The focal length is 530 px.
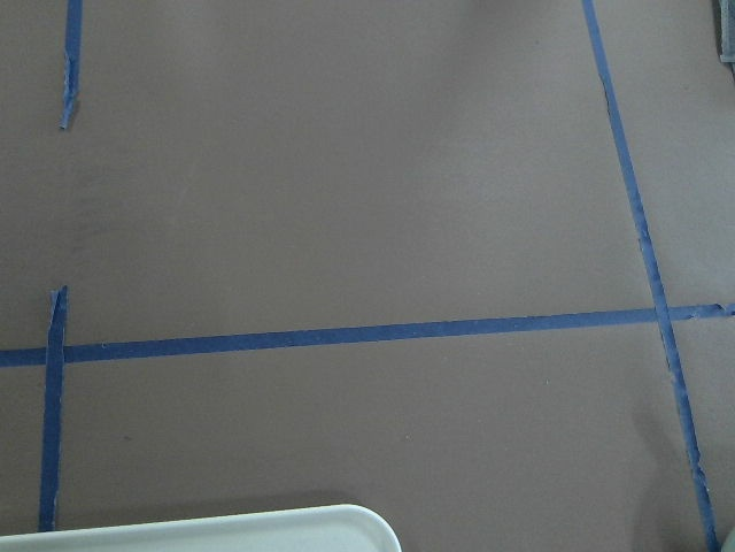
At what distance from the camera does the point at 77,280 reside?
1.064 ft

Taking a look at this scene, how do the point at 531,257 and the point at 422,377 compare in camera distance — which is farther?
the point at 531,257

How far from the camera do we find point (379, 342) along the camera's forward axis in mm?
345

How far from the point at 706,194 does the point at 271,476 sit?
0.384 m

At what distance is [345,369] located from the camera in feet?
1.107

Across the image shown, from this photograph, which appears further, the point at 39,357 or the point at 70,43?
the point at 70,43

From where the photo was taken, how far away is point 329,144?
0.375 m

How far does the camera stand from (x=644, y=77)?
1.434 ft

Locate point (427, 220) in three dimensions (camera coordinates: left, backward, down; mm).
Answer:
(-42, -373, -41)

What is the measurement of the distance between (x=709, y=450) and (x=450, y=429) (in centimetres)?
18.4

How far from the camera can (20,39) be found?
357 millimetres

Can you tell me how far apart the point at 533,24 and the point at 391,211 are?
0.681ft

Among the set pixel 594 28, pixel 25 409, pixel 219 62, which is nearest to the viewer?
pixel 25 409

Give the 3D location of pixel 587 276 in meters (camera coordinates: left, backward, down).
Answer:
(-0.157, -0.382, -0.002)

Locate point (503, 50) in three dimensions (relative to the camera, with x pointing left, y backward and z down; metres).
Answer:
(-0.107, -0.421, -0.180)

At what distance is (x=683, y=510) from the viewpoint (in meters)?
0.350

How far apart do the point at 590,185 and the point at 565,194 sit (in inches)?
0.92

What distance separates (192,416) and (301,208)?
148mm

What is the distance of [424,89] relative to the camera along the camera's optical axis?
1.311 ft

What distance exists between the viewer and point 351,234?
1.184 ft

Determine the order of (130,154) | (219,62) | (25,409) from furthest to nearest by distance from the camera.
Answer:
1. (219,62)
2. (130,154)
3. (25,409)

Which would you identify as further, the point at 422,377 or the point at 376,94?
the point at 376,94

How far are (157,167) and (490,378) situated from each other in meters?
0.259
